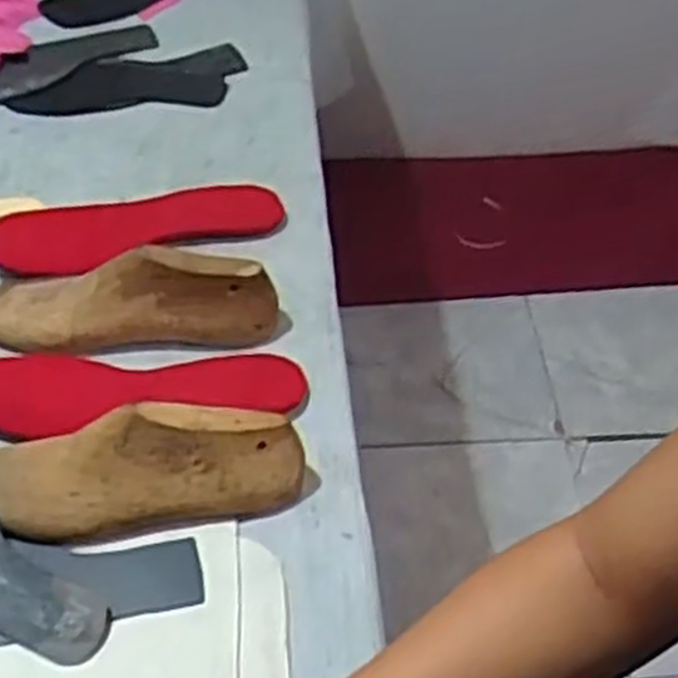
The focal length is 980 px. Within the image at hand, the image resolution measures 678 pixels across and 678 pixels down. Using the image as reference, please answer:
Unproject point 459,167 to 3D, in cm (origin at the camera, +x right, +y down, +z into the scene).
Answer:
(26.0, -37.2, 215.9)

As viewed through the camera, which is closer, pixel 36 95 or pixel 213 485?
pixel 213 485

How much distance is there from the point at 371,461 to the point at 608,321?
23.31 inches

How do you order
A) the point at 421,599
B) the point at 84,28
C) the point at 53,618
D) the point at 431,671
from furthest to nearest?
the point at 421,599 → the point at 84,28 → the point at 53,618 → the point at 431,671

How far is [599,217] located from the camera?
6.768 ft

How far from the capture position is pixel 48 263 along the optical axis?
81.5 cm

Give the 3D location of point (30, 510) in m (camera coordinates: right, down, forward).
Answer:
(-0.204, 0.114, 0.640)

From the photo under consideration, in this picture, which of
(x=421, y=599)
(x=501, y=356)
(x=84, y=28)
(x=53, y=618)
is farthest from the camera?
(x=501, y=356)

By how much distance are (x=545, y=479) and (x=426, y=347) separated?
0.34 metres

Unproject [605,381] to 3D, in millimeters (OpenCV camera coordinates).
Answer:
(479, 77, 1790)

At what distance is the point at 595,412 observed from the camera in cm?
173.5

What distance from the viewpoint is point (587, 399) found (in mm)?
1761

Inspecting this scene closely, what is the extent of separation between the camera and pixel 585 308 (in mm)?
1923

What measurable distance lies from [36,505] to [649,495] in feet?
1.33

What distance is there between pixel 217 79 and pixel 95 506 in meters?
0.52

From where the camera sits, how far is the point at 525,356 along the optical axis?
1841 mm

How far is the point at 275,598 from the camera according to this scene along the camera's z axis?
0.62 m

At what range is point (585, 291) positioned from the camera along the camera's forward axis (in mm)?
1951

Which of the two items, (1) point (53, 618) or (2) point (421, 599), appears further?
(2) point (421, 599)

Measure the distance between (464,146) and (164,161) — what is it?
4.429 feet

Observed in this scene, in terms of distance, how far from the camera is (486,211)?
2.04 metres

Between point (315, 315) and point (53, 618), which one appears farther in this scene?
point (315, 315)

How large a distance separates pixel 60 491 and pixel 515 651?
33.7 cm
